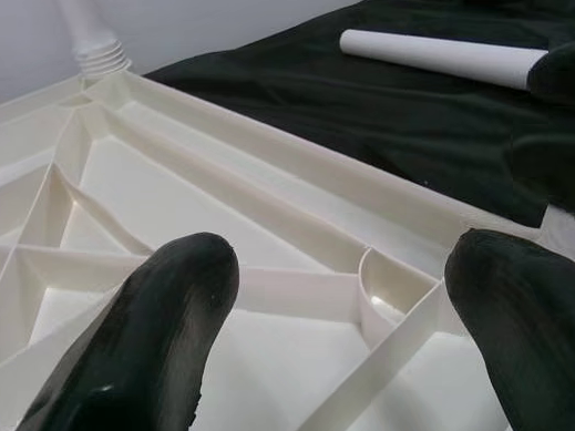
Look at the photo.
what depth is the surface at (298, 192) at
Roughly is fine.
0.30 meters.
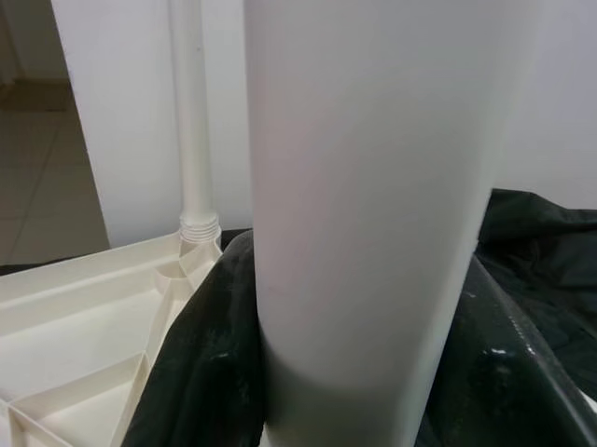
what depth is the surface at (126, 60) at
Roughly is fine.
0.39 meters.
